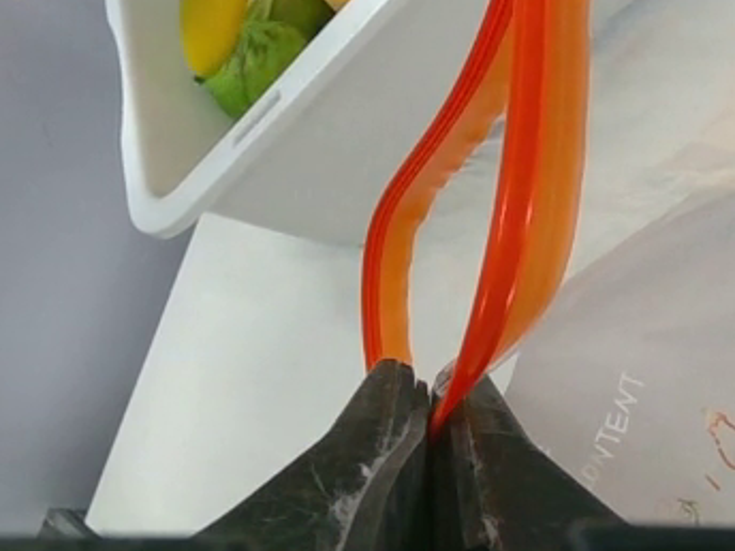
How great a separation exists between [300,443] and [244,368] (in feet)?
0.296

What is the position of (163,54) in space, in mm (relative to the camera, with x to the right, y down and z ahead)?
(-134, -147, 625)

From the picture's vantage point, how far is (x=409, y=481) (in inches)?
4.34

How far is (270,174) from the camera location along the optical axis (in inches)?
19.40

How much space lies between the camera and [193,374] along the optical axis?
2.307 feet

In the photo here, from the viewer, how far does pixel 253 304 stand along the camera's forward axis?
67.3 cm

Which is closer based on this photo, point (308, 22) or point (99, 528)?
point (308, 22)

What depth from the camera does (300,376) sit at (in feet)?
2.004

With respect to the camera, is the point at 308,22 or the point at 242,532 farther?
the point at 308,22

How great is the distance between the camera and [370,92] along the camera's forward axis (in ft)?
1.519

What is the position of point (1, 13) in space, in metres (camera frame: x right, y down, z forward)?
(-0.264, -0.190, 0.690)

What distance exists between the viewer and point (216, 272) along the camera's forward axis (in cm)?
72.1

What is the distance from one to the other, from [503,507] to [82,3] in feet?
2.320

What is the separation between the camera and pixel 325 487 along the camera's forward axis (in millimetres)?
94

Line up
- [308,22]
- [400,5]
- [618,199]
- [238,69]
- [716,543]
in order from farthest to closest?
[308,22] > [238,69] > [618,199] > [400,5] > [716,543]

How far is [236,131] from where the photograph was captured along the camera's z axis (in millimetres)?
467

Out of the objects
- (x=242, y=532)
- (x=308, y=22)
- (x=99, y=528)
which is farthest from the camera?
(x=99, y=528)

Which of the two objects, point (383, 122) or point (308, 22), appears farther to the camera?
point (308, 22)

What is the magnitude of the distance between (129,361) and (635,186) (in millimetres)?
499

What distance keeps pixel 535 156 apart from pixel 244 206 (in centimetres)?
40.6

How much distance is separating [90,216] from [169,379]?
0.483 ft

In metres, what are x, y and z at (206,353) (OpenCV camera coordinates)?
(-0.118, 0.058, 0.699)

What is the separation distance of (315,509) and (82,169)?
0.701 metres
